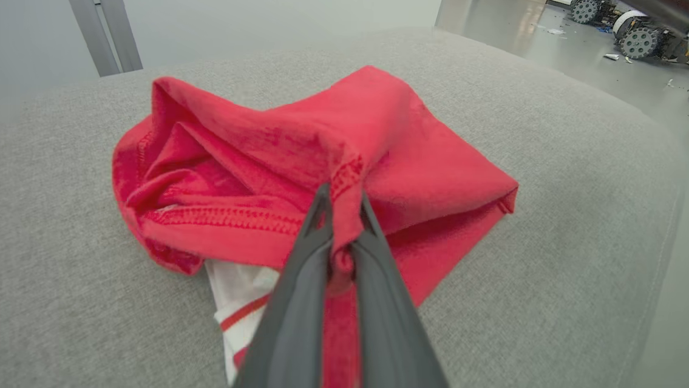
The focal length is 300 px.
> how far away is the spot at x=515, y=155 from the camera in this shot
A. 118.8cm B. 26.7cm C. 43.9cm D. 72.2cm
B. 26.7cm
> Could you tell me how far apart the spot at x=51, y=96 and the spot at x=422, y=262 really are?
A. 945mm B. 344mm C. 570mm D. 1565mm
B. 344mm
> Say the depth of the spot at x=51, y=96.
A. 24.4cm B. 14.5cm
A. 24.4cm
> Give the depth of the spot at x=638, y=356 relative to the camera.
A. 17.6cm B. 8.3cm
A. 17.6cm
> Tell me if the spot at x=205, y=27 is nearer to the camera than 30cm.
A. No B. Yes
A. No
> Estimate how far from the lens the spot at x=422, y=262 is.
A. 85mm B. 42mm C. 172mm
C. 172mm
